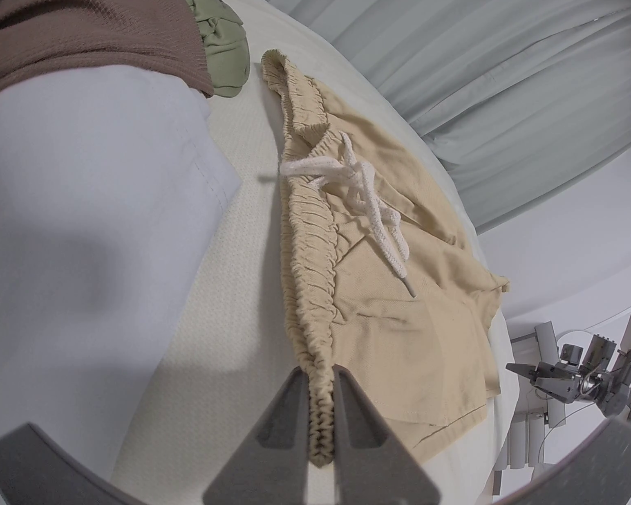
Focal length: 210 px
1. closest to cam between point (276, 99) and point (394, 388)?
point (394, 388)
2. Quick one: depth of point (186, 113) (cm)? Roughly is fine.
7
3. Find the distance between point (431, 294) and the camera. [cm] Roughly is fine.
21
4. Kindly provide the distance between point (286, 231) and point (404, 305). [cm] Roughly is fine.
9
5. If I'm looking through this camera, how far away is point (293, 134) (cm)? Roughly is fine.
14
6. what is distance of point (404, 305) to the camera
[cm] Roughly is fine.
13
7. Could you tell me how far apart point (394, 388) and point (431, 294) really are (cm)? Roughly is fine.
13
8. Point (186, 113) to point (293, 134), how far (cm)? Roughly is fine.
8
